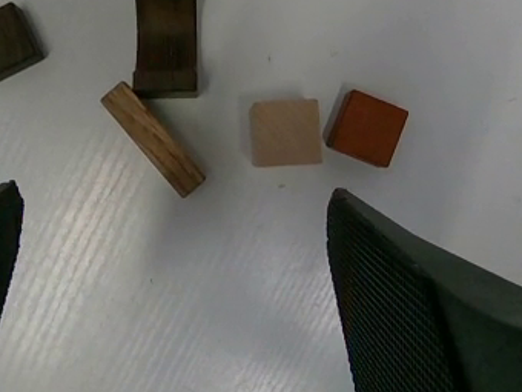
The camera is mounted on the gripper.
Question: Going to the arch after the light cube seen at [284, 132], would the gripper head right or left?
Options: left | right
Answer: left

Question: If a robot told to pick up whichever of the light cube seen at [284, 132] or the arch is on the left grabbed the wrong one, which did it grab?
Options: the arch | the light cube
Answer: the light cube

